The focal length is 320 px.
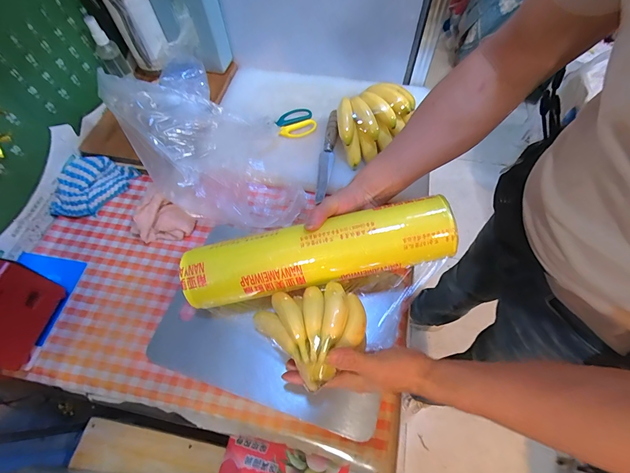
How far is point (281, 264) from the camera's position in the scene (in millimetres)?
442

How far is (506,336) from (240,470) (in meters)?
0.53

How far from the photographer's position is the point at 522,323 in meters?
0.56

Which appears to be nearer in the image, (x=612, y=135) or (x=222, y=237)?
(x=612, y=135)

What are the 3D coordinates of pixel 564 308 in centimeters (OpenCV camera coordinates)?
(35.8, 10.3, 45.8)

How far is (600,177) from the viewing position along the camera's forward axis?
287mm

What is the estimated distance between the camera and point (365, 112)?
1.893ft

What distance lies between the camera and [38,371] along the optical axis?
467mm

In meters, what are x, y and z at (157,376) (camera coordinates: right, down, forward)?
(-0.223, 0.199, 0.453)

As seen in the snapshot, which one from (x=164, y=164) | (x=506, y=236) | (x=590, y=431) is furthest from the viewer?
(x=506, y=236)

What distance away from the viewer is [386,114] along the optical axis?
0.57 m

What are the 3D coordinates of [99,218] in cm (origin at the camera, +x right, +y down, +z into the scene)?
(-39.8, -3.4, 59.0)

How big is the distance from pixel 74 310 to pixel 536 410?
627mm

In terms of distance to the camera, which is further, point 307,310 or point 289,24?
point 289,24

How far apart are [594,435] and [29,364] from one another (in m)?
0.68

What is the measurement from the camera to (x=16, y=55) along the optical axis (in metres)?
0.52

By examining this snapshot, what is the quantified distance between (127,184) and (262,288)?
390 millimetres

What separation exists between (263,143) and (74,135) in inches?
14.49

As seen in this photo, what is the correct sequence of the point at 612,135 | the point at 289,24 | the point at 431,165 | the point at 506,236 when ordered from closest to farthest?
the point at 612,135 → the point at 431,165 → the point at 506,236 → the point at 289,24

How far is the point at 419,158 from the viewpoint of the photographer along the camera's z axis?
1.440ft

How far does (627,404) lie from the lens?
274 millimetres

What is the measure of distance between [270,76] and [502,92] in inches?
20.99

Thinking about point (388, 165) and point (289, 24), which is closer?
point (388, 165)
